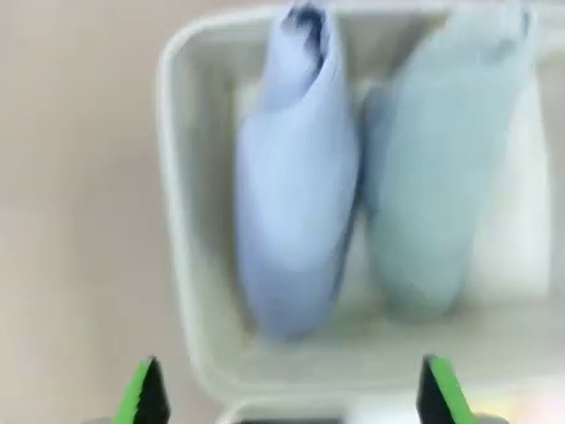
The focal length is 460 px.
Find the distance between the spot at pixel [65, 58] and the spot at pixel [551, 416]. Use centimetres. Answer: around 51.0 cm
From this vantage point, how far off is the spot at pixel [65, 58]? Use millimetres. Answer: around 385 mm
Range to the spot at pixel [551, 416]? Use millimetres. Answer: around 285 mm
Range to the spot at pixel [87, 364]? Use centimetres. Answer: around 41.0 cm
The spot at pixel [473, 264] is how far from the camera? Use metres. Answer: around 0.357 m
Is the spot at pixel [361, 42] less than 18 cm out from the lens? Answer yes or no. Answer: no
